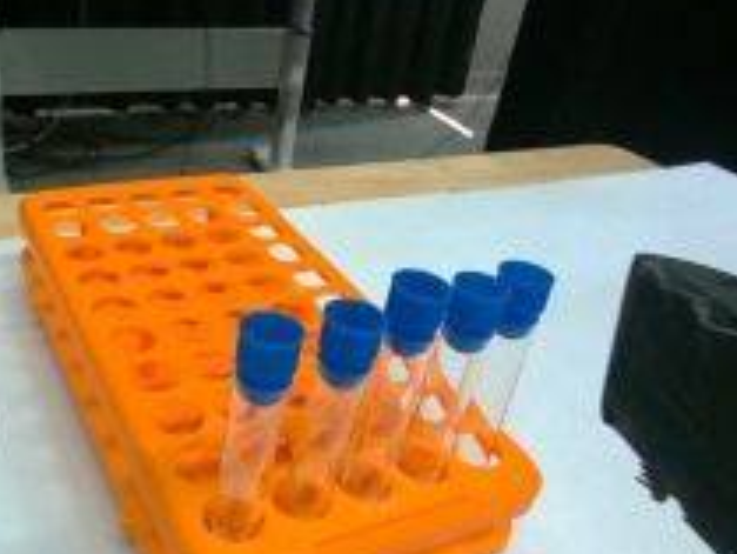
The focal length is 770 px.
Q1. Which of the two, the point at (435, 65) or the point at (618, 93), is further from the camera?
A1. the point at (435, 65)

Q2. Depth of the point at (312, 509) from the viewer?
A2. around 22.7 cm

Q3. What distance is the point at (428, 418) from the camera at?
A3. around 24.4 cm

